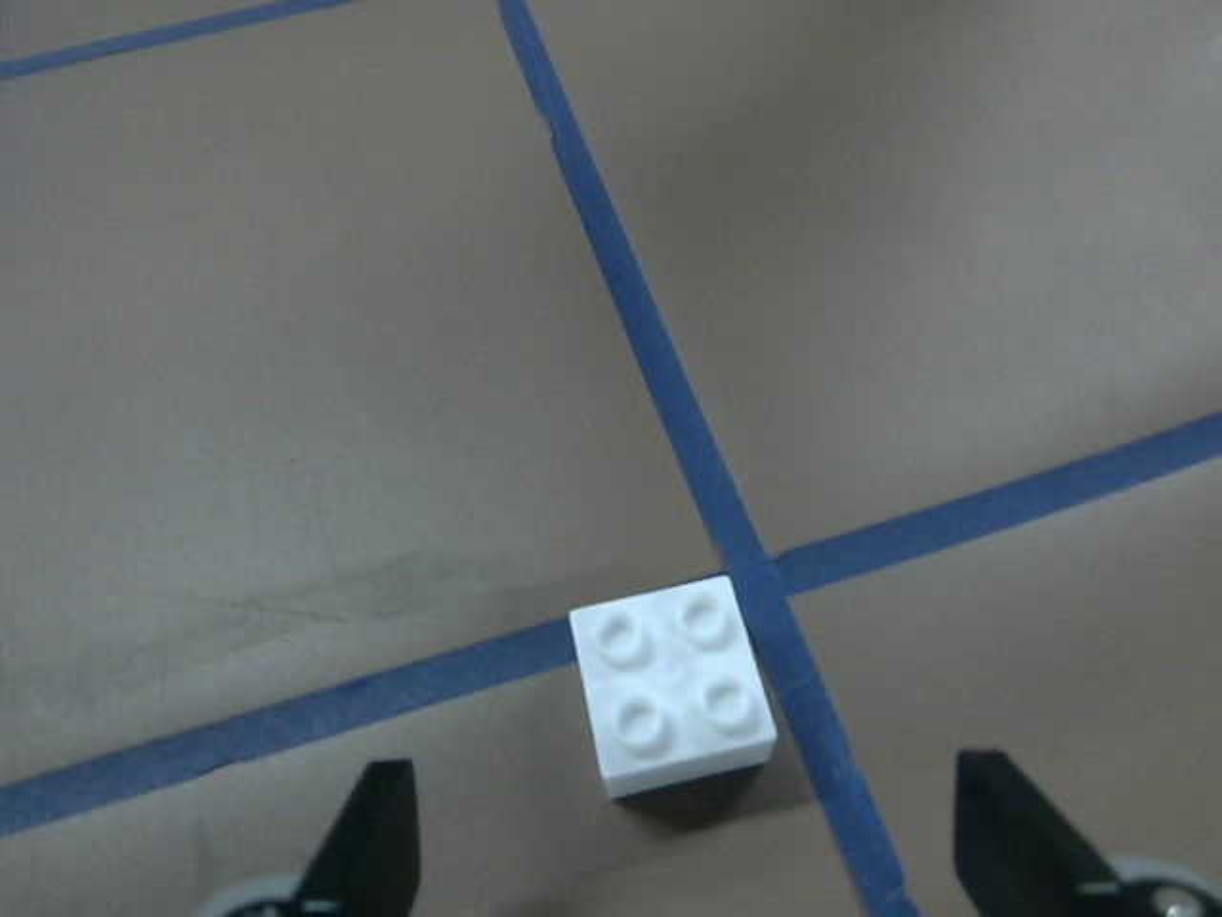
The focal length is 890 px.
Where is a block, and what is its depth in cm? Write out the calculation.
Location: (676, 705)
Endpoints: (586, 705), (756, 665)
Span in pixels = √((756 - 586)² + (705 - 665)²) = 175 px
Actual span ≈ 3.2 cm
Distance from the camera = focal length · actual span / span in pixels = 890 · 3.2 / 175 = 16.3 cm
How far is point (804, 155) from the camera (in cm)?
26.1
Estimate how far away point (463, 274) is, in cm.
24.2
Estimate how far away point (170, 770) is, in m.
0.179
